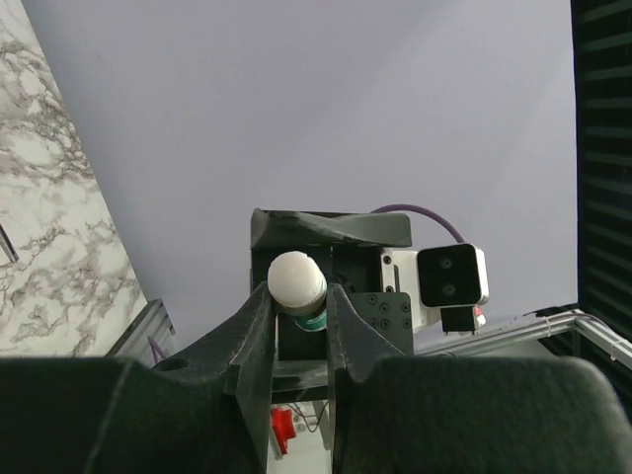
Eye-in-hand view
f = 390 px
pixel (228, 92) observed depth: 731 millimetres
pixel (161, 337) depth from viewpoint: 819 millimetres
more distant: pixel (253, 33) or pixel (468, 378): Pixel (253, 33)
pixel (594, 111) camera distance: 2061 millimetres
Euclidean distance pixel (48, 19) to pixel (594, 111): 2422 millimetres
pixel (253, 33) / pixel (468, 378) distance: 790 millimetres
